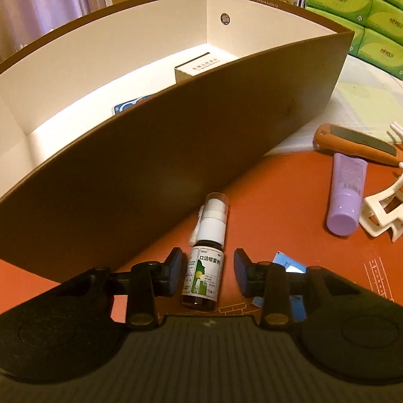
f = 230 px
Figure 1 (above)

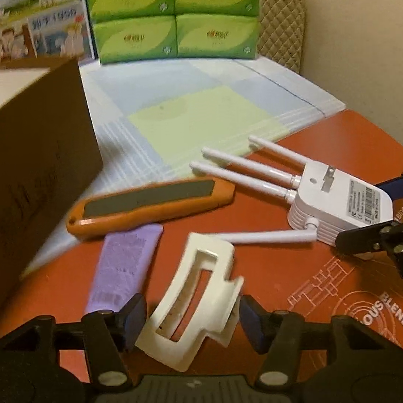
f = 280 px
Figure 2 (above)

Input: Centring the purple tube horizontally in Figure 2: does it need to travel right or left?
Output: right
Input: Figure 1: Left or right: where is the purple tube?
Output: right
